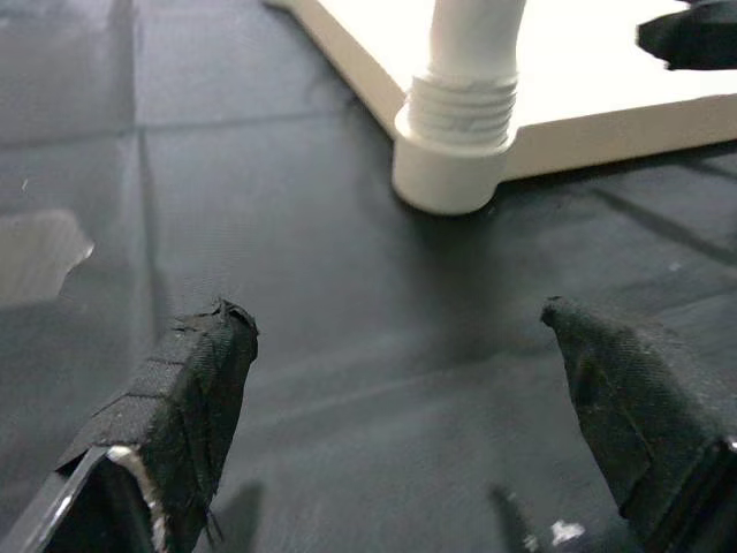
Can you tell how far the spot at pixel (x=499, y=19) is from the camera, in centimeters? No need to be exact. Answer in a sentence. From the viewpoint of this photo, the spot at pixel (x=499, y=19) is 18 cm away.
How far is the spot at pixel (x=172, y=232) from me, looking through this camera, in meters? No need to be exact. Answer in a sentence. The spot at pixel (x=172, y=232) sits 0.22 m from the camera.
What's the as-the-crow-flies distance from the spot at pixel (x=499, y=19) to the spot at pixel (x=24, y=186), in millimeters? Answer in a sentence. The actual distance between the spot at pixel (x=499, y=19) and the spot at pixel (x=24, y=186) is close to 240 mm.
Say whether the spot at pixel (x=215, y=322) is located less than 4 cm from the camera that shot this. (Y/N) N.
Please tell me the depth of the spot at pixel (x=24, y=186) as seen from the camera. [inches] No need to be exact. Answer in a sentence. From the lens, the spot at pixel (x=24, y=186) is about 9 in away.
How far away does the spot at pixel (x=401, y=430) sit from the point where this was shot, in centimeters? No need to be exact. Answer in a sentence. Relative to the camera, the spot at pixel (x=401, y=430) sits at a depth of 16 cm.
